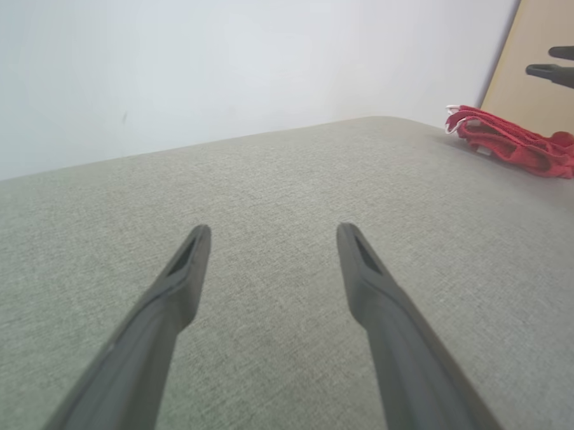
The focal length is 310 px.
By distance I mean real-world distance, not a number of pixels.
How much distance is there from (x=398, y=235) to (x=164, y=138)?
420 millimetres

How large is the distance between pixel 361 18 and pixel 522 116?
776 millimetres

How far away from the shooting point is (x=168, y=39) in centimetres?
43.9

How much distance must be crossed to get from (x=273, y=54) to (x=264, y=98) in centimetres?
7.6

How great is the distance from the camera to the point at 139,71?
0.432 m

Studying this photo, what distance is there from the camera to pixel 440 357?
0.211ft

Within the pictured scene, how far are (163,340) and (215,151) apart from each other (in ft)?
0.927

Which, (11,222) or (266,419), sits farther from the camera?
(11,222)

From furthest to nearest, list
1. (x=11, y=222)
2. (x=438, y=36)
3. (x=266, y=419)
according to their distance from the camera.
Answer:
(x=438, y=36) → (x=11, y=222) → (x=266, y=419)

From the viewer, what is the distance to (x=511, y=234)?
0.247 meters

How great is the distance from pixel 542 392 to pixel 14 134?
551 mm

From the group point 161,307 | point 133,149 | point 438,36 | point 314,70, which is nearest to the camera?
point 161,307

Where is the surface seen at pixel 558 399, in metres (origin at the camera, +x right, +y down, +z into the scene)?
(0.126, 0.086, 0.140)

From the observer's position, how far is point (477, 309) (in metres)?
0.175

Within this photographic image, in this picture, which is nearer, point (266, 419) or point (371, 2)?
point (266, 419)

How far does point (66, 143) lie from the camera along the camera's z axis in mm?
409

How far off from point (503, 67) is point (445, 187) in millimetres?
1080

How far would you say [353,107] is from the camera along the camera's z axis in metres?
0.757

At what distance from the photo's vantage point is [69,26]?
358 mm

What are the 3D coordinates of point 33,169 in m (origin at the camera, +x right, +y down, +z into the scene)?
(-0.347, -0.063, 0.394)

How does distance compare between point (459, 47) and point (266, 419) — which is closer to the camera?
point (266, 419)

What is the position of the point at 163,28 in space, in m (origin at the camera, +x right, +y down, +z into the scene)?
(-0.176, -0.267, 0.430)

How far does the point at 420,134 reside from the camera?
0.457 m
